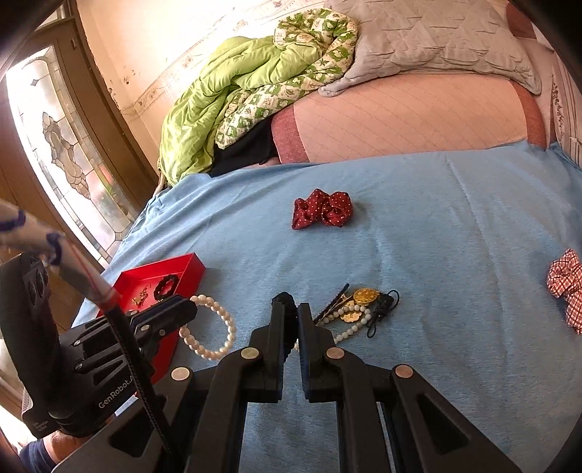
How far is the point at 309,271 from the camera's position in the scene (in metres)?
0.269

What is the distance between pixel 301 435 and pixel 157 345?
132 millimetres

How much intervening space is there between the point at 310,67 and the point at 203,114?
0.373 meters

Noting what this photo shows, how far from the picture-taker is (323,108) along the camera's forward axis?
0.458 metres

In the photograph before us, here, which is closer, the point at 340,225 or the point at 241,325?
the point at 241,325

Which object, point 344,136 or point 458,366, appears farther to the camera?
point 344,136

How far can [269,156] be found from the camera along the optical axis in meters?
0.642

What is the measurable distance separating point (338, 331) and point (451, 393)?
12.3cm

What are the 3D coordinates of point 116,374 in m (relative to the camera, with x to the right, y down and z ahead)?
(-0.093, 0.068, 0.080)

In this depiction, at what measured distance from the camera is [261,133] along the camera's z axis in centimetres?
59.0

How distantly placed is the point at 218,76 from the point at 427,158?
23.83 inches

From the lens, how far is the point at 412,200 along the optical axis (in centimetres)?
29.2

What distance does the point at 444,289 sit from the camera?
18.0 centimetres

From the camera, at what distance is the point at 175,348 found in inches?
9.79

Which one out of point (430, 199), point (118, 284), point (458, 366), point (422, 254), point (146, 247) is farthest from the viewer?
point (146, 247)

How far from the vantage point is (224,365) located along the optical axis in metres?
0.069

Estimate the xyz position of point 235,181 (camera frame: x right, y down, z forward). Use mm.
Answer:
(-140, -188, 570)

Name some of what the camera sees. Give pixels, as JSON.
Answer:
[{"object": "glass door", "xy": [62, 146]}]
